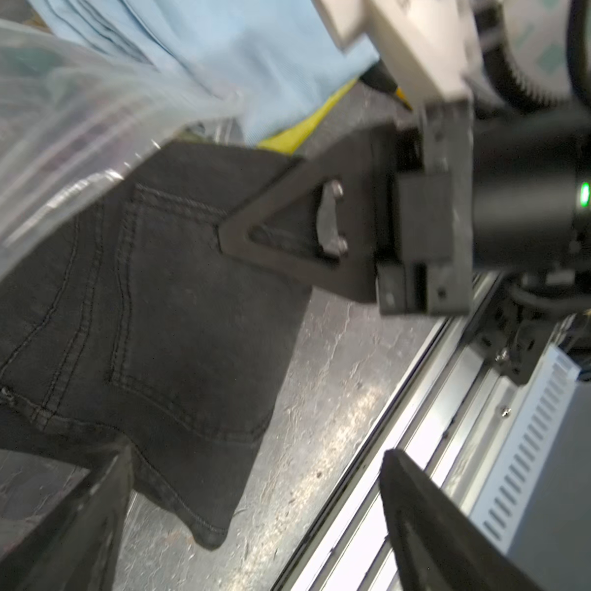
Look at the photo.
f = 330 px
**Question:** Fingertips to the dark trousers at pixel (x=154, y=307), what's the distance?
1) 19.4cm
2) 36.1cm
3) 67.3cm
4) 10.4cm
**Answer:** 4

